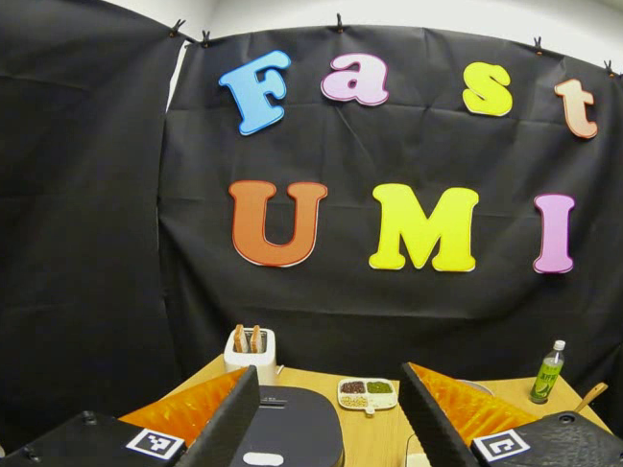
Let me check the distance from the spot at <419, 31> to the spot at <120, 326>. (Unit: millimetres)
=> 1622
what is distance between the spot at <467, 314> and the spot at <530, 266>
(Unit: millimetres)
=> 268
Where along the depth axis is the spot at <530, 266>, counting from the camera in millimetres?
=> 770
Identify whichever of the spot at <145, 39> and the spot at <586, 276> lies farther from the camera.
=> spot at <145, 39>
